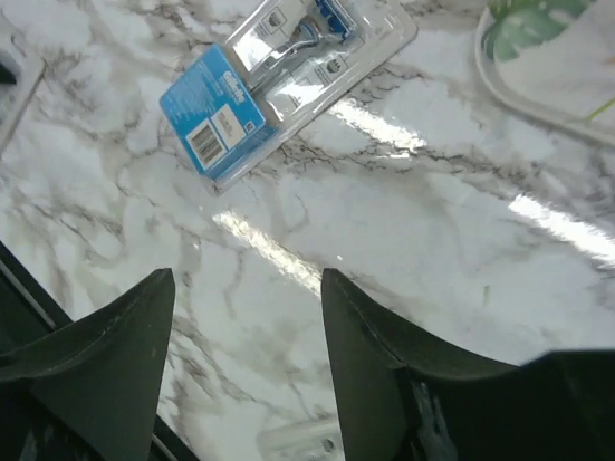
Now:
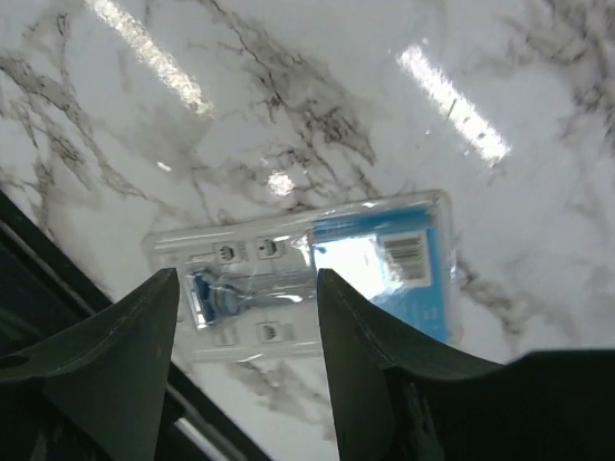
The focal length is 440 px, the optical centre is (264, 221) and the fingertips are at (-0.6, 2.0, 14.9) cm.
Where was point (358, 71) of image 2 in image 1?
[400, 278]
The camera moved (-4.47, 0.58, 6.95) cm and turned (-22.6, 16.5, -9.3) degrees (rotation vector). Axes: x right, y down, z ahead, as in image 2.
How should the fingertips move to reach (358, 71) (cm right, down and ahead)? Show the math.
In image 1: (400, 278)
Lens distortion: small
Corrected for the turn = (400, 278) rotated by (22.6, -16.5, 9.3) degrees = (273, 113)
Shift in x = 273 - 358 = -85 px
Pixels from centre = 273 - 264 = 9 px
Depth = (focal length × move right - pixels from centre × move ahead) / shift = (440 × (-4.47) - 9 × 6.95) / (-85) = (-1966.8 - 62.55) / (-85) = -2029.35 / (-85) = 23.9 cm
Right of the camera = (x - centre x) × depth / focal length = (358 - 264) × 23.9 / 440 = 5.1 cm
Down from the camera = (y - centre y) × depth / focal length = (71 - 221) × 23.9 / 440 = -8.1 cm
Offset = (right, down, depth) - fingertips = (5.1, -8.1, 23.9) - (-0.6, 2.0, 14.9) = (5.7, -10.1, 9.0) cm
Would the fingertips close on that exact spot? no
